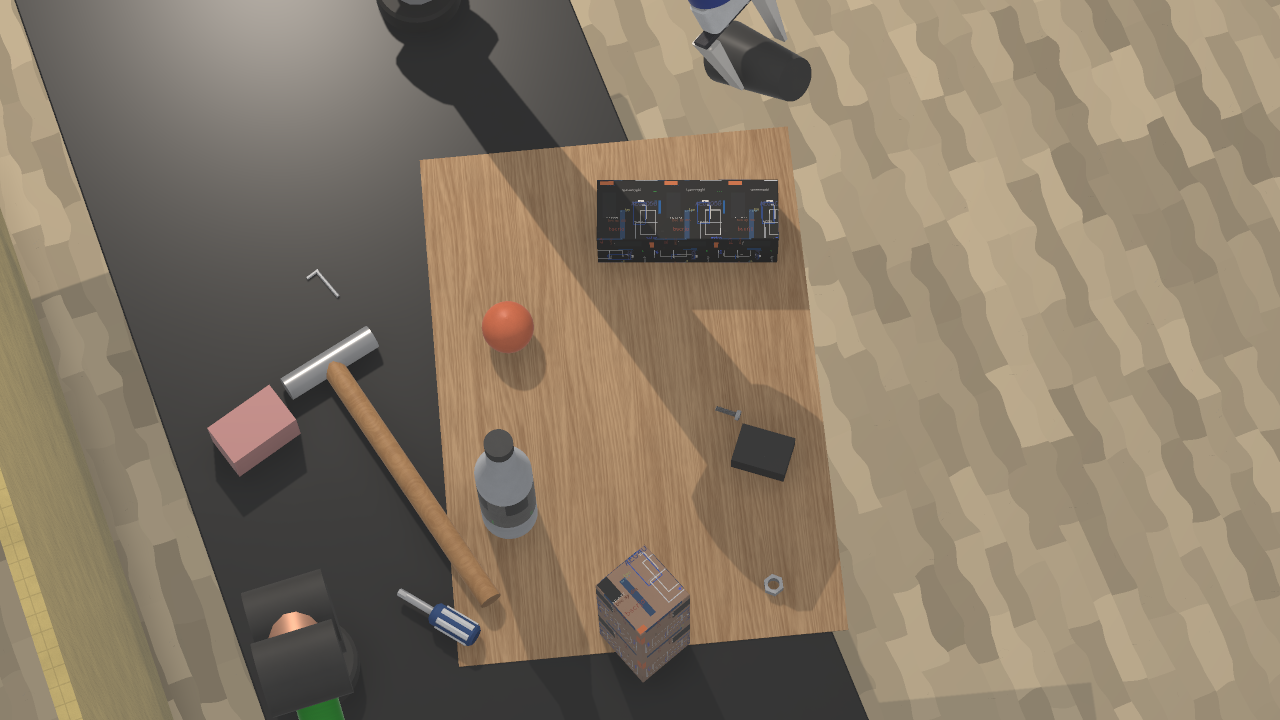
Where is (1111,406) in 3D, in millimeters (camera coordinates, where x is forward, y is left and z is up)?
(4269, -618, -61)

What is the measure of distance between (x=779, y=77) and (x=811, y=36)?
1116mm

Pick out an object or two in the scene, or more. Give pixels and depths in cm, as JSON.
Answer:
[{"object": "screwdriver", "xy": [446, 620], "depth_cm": 343.0}, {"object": "cup", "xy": [762, 64], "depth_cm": 337.2}]

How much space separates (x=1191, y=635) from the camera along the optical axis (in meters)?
4.161

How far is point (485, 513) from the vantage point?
135.18 inches

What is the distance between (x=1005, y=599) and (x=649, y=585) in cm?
102.0

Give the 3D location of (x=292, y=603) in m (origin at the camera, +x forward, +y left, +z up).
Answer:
(3.041, 0.325, -0.227)

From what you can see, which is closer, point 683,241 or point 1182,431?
point 683,241

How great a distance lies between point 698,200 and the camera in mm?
3545

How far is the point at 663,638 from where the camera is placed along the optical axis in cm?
333.6

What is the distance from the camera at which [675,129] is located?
441.4 cm

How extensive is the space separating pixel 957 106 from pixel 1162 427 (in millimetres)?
526

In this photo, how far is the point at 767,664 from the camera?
135.28 inches

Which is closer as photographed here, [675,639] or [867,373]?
[675,639]

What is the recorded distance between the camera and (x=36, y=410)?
3.683 metres

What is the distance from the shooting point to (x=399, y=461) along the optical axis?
3491mm

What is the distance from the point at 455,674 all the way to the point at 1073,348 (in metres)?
1.204
